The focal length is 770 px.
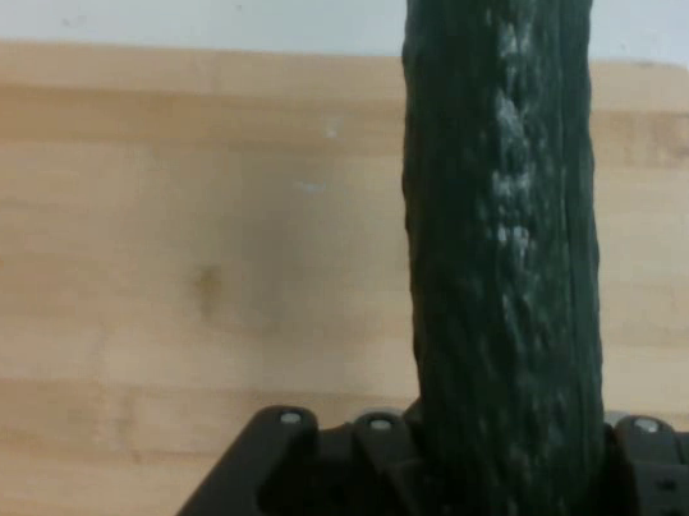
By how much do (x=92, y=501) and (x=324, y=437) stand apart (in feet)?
0.563

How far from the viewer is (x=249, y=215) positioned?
302mm

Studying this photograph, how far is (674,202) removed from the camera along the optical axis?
0.986 ft

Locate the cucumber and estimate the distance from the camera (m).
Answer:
[503,234], 0.120 m

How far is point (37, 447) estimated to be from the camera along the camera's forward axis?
286 mm

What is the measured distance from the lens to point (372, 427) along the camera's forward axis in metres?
0.136

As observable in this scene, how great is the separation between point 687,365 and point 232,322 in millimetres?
170

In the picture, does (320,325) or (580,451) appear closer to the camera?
(580,451)

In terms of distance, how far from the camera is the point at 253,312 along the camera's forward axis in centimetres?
29.5

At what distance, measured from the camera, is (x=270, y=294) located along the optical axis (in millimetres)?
296

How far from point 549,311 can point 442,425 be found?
0.025m

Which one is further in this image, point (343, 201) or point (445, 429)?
point (343, 201)

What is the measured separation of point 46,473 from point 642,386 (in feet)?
0.722

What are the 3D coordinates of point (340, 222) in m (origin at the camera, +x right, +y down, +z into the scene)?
(-0.001, -0.014, 0.301)

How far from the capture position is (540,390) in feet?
0.393

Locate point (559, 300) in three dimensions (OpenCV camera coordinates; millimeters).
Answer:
(34, 7, 121)

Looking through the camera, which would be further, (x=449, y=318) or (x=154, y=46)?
(x=154, y=46)

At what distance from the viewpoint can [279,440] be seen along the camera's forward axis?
0.431 ft

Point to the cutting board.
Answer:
(166, 273)
